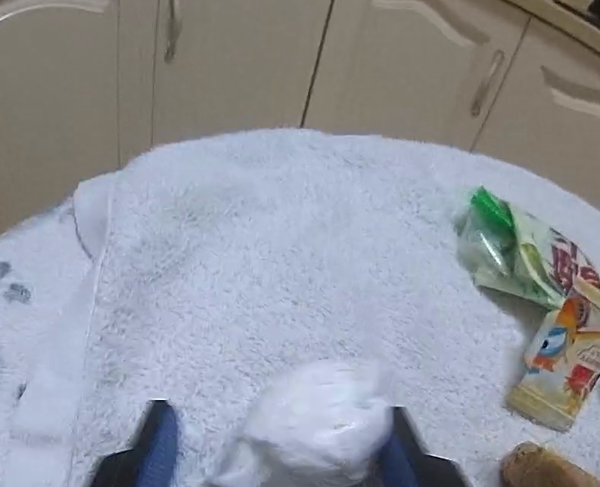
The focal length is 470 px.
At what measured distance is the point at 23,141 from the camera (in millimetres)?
636

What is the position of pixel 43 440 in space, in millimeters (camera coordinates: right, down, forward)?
(-76, 56, 119)

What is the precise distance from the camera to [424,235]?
8.77 inches

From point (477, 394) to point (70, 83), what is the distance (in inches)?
27.61

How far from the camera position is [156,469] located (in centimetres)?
9.6

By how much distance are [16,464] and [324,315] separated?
0.116 meters

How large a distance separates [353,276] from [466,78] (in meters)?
0.801

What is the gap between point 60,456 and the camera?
0.117 metres

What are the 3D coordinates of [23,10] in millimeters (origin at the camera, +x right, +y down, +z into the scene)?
(-359, -325, 515)

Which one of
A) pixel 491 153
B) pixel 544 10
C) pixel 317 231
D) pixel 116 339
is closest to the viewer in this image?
pixel 116 339

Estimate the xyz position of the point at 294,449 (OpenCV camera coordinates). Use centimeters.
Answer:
(-0.1, 4.8, 10.6)

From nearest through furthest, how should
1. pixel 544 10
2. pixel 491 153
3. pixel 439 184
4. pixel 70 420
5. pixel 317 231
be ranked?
pixel 70 420 < pixel 317 231 < pixel 439 184 < pixel 544 10 < pixel 491 153

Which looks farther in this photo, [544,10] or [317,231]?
[544,10]

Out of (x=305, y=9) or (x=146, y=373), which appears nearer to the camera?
(x=146, y=373)

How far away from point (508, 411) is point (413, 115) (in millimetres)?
893

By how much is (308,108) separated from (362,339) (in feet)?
3.417

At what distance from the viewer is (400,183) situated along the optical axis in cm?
25.1

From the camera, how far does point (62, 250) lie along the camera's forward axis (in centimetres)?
17.3

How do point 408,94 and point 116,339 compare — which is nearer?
point 116,339

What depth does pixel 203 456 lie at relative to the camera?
12.5cm

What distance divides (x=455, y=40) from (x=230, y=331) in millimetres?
856

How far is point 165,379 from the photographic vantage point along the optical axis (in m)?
0.141

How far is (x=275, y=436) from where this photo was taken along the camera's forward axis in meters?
0.108
